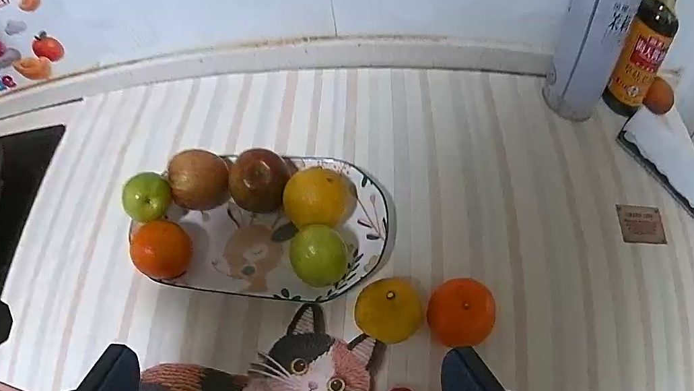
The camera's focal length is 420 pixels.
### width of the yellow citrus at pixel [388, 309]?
Around 60 mm.

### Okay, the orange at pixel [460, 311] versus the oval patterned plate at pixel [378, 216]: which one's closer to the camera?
The orange.

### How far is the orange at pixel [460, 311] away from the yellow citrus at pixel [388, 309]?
Around 63 mm.

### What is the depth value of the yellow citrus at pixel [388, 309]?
Around 327 mm.

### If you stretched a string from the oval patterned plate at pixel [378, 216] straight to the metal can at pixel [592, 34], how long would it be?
Around 321 mm.

